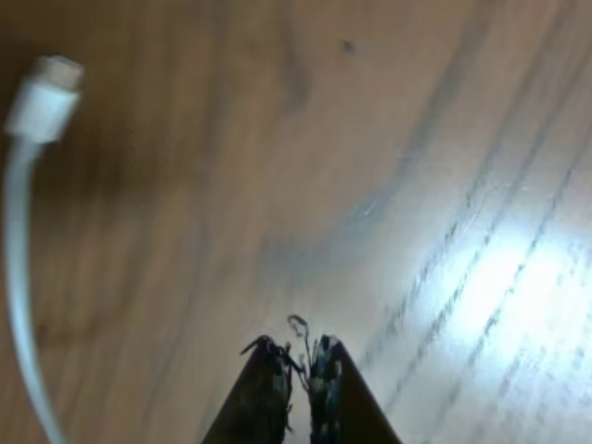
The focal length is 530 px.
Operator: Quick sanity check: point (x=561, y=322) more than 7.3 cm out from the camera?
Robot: Yes.
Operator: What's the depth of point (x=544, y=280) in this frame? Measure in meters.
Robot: That's 0.176 m.
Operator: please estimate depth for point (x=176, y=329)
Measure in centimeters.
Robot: 16.5 cm, roughly.
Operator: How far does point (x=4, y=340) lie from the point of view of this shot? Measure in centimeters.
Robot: Maybe 15.9 cm.
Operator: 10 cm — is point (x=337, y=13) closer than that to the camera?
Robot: No.
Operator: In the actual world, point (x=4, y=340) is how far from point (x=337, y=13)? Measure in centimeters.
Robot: I'd say 14.0 cm.
